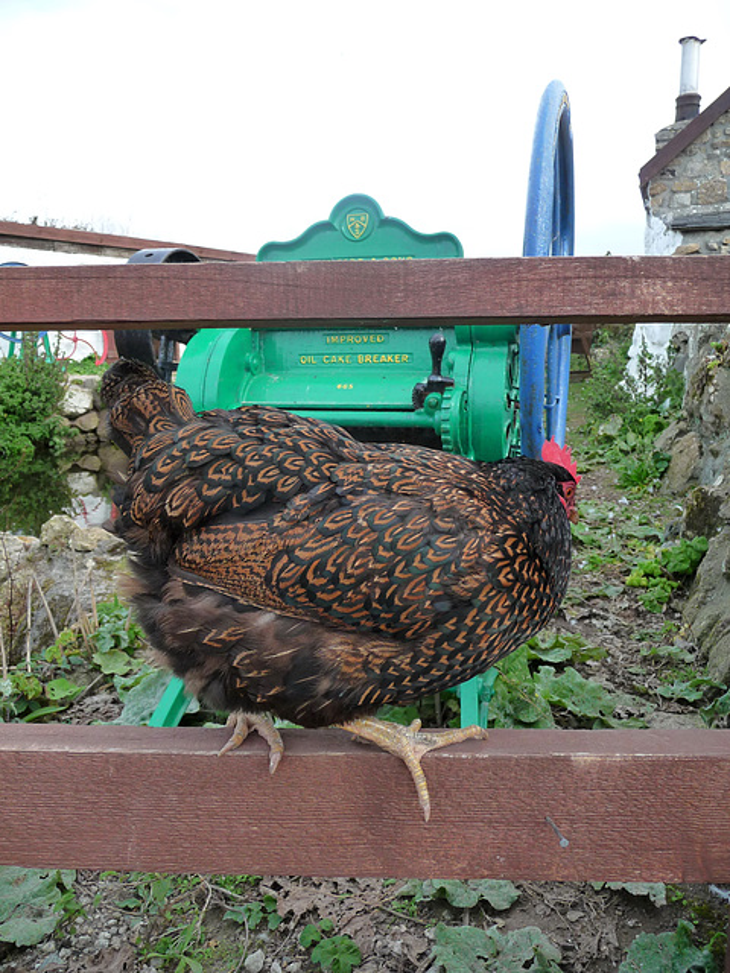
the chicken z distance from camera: 85.2 centimetres
